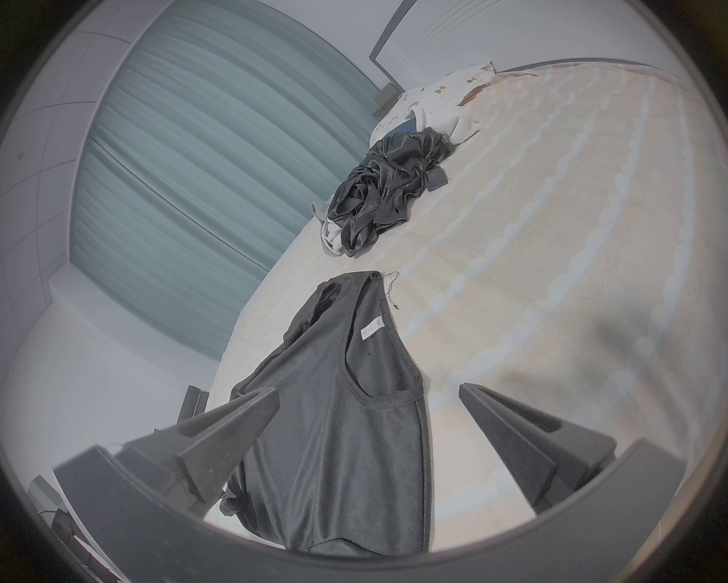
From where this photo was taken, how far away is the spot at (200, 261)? 146.7 cm
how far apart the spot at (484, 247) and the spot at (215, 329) 255.7 cm
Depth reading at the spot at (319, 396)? 24.2 cm
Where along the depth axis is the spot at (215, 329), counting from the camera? 190.9 cm
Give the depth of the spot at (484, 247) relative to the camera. 18.4 cm
